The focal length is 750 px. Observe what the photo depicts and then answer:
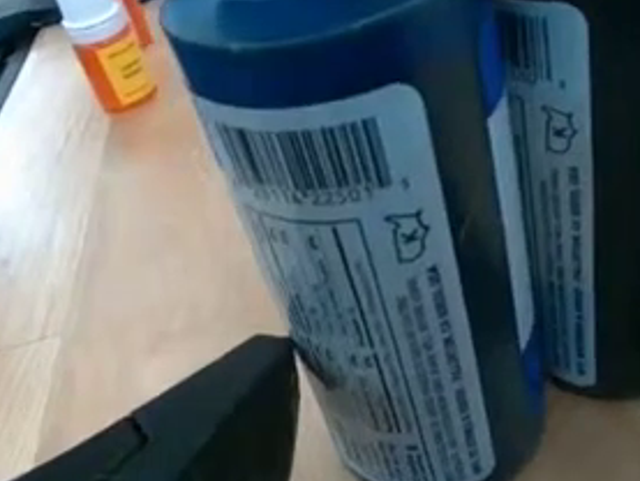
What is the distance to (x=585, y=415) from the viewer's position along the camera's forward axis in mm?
115

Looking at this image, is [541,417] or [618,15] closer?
[618,15]

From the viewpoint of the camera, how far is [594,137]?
87 millimetres

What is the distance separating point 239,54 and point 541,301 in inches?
2.42

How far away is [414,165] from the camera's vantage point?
0.08 meters

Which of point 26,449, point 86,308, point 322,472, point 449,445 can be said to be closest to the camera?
point 449,445

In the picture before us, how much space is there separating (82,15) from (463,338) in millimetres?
185

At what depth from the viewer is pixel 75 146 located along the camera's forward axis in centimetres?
23.9

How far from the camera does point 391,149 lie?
0.08 metres

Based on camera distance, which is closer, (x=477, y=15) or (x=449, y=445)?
(x=477, y=15)

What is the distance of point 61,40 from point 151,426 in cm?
28.2

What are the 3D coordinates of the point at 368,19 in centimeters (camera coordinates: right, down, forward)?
(0.5, -2.0, 6.9)

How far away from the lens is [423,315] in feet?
0.29

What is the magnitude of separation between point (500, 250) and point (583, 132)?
1.8cm

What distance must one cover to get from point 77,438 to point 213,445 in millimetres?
80

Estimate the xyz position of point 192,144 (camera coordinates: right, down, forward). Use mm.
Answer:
(-36, -28, 220)

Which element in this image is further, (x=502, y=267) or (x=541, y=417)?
(x=541, y=417)

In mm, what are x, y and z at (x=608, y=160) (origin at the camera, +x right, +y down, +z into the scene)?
(36, -10, 89)

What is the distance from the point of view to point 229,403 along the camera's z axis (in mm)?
79

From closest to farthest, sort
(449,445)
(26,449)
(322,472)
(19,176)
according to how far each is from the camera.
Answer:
(449,445)
(322,472)
(26,449)
(19,176)

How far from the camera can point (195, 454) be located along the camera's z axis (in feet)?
0.23

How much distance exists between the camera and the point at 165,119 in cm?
23.9

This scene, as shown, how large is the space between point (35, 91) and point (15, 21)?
75 mm
